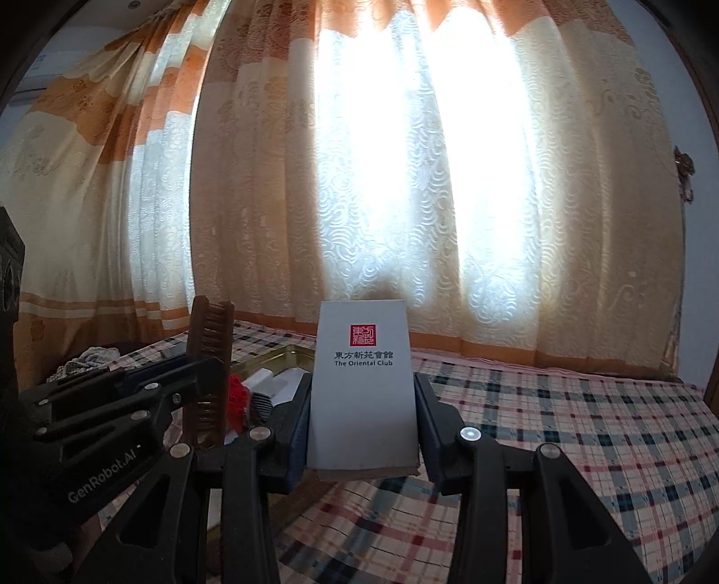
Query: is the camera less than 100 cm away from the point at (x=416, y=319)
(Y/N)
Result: Y
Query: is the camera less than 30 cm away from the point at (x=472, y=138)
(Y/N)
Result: N
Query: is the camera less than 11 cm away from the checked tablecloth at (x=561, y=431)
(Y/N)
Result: N
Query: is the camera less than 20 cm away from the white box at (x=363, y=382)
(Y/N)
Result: Y
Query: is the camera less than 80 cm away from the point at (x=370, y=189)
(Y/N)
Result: Y
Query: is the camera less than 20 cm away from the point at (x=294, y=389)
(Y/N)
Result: N
